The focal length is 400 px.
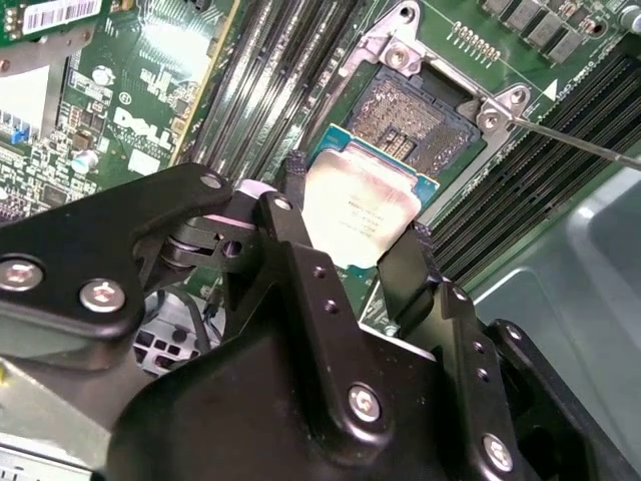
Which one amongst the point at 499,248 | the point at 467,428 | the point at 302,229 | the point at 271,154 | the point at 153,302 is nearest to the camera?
the point at 467,428

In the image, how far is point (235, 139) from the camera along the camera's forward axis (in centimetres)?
17.5

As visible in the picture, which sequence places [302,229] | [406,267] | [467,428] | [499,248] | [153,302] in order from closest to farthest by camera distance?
[467,428] → [302,229] → [406,267] → [499,248] → [153,302]

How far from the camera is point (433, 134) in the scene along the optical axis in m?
0.17

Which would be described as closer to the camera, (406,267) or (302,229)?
(302,229)

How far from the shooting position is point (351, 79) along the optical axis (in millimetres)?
158

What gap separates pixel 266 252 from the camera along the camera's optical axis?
97 millimetres

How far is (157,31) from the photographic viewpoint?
0.15 meters

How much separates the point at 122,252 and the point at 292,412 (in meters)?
0.04

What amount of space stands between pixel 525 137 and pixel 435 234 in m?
0.06

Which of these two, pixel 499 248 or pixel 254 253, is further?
pixel 499 248

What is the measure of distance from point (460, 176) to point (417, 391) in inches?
4.96

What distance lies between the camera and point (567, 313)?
0.17 m

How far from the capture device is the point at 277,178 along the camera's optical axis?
139 millimetres

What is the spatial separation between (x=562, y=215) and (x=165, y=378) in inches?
7.68

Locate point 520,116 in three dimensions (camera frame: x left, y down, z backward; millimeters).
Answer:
(-84, -51, -164)

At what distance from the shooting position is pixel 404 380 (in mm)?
81

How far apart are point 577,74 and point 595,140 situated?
0.03m

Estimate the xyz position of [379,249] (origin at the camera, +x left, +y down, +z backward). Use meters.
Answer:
(-0.022, 0.004, -0.149)

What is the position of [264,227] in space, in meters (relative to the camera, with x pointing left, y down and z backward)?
(0.014, -0.003, -0.103)

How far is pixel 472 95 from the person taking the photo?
0.16 metres

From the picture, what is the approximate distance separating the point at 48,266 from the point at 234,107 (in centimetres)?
12.1
